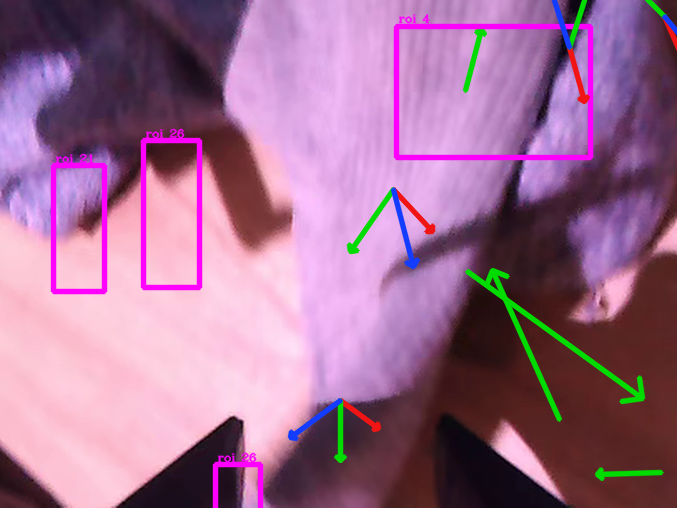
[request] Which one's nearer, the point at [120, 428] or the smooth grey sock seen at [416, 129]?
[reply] smooth grey sock seen at [416, 129]
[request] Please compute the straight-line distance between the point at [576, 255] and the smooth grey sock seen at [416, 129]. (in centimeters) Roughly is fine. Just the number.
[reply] 4
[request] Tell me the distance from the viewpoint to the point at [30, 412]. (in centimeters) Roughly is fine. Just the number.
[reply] 26
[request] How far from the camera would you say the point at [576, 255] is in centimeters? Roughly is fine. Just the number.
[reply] 15
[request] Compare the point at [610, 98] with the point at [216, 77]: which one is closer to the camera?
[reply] point at [610, 98]
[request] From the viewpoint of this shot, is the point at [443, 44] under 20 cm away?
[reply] yes
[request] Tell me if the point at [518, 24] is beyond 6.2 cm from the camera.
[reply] yes
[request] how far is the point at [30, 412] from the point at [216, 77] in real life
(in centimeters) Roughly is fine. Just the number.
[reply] 14
